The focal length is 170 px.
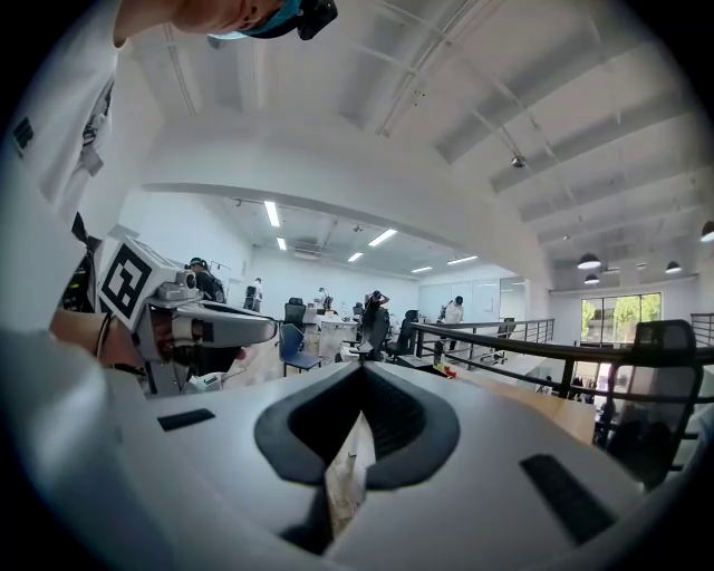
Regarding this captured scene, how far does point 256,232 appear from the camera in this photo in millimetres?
4929

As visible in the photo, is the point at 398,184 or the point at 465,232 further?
the point at 465,232

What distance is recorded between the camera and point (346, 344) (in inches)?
94.27

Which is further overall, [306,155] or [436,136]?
[436,136]

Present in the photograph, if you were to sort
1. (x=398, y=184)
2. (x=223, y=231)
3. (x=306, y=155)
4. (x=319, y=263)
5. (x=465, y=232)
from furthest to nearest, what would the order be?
(x=319, y=263)
(x=223, y=231)
(x=465, y=232)
(x=398, y=184)
(x=306, y=155)

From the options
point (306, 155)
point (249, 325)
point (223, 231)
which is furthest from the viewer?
point (223, 231)

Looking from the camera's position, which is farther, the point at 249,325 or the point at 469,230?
the point at 469,230

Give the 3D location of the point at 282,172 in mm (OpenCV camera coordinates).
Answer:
(-807, -1113, 1464)

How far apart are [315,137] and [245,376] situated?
3.269m

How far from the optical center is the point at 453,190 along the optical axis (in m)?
2.315

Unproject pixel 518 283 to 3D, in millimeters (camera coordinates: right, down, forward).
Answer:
(4923, 111, 4136)

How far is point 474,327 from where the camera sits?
236.4cm

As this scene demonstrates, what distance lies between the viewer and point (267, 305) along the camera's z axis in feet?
16.023

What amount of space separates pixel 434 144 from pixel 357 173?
5.083ft

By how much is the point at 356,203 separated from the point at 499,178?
3.240 m

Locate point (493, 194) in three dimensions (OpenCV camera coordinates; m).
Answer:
(2.851, -1.848, 2.829)

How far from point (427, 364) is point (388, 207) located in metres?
1.644

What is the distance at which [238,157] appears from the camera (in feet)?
4.274

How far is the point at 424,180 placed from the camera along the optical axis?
6.890 feet

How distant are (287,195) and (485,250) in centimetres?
308.4

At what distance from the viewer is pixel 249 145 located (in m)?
1.341

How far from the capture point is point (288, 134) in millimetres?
1489

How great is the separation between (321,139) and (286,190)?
0.828 metres
